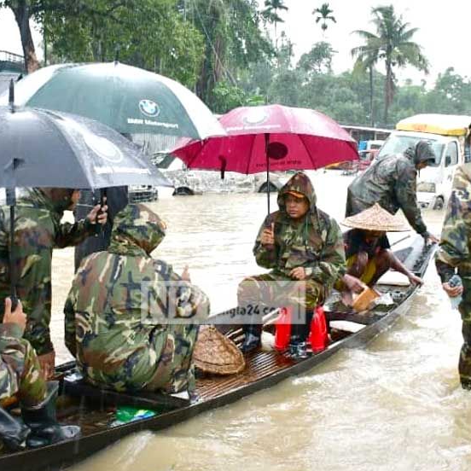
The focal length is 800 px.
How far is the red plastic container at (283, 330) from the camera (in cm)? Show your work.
Endpoints: (284, 307), (281, 352)
Real span ≈ 36.7 cm
Apparent span = √((284 − 281)² + (352 − 307)²) = 45 px
Depth = focal length × real span ÷ apparent span = 800 × 36.7 ÷ 45 = 652.4 cm
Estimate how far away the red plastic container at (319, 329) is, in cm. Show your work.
Endpoints: (314, 309), (321, 351)
Real span ≈ 35.3 cm
Apparent span = √((321 − 314)² + (351 − 309)²) = 43 px
Depth = focal length × real span ÷ apparent span = 800 × 35.3 ÷ 43 = 656.7 cm
